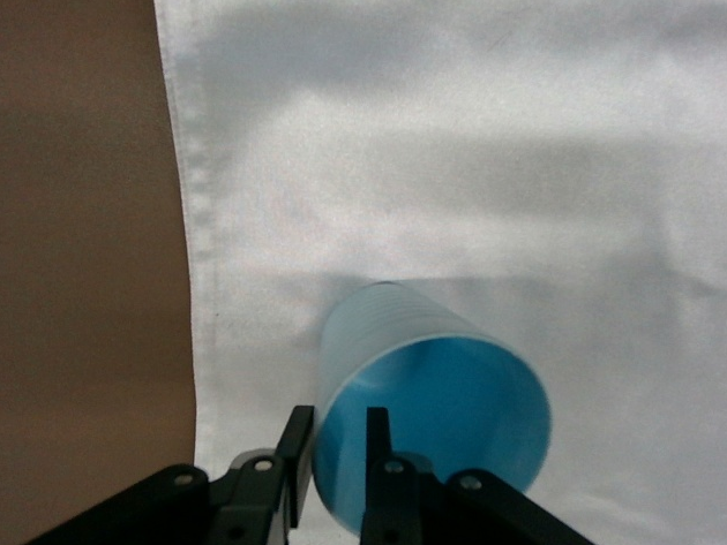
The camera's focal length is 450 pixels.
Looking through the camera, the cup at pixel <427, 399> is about 19.8 cm away.
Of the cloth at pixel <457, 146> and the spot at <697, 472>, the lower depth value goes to the cloth at pixel <457, 146>.
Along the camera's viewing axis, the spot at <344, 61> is 17.5 cm out.
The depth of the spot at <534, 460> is 15.0 cm.
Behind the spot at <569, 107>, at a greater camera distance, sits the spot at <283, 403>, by 3.6 cm.
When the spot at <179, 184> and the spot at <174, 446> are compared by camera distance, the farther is the spot at <174, 446>.
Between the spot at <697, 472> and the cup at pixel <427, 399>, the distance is 16.6 cm.
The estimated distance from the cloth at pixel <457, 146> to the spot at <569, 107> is 4.9 cm.
